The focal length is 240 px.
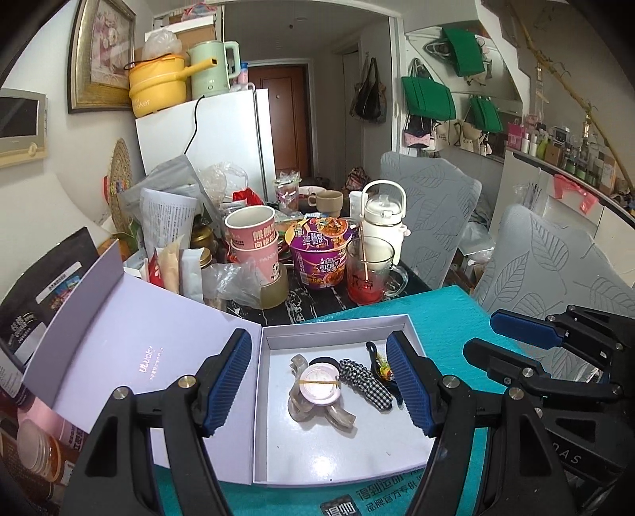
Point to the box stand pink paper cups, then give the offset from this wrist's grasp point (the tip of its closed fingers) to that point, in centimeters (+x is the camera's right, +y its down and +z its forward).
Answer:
[254,242], offset (-9.8, -7.6, 25.0)

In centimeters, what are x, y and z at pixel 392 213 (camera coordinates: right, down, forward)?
(14.7, -10.6, 44.3)

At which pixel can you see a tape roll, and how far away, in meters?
(274, 292), 0.452 meters

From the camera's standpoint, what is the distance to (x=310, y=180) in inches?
140.07

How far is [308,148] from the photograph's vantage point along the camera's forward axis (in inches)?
138.54

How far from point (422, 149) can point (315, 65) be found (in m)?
2.37

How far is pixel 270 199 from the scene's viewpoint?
0.93 metres

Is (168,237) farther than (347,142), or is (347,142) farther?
(347,142)

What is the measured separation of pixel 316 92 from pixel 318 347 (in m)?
3.63

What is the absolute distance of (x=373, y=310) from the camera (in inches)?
16.56

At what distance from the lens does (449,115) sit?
1.34m

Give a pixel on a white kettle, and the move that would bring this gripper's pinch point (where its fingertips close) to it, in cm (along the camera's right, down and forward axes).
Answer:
(383, 222), offset (13.2, -12.4, 32.8)

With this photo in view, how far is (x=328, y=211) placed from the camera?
73.9 cm

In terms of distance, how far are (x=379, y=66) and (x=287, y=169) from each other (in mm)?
2362

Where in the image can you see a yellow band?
[319, 382]

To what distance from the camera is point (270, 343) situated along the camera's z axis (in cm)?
35.4

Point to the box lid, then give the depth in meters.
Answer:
[131,345], 0.204 meters

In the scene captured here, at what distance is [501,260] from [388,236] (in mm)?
279

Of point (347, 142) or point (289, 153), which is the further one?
point (289, 153)

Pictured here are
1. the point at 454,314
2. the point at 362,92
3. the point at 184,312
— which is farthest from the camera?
the point at 362,92

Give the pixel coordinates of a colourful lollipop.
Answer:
[384, 367]

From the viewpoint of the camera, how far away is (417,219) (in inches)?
28.92

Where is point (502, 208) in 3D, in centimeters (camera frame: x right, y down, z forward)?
(125.6, -40.6, 125.0)
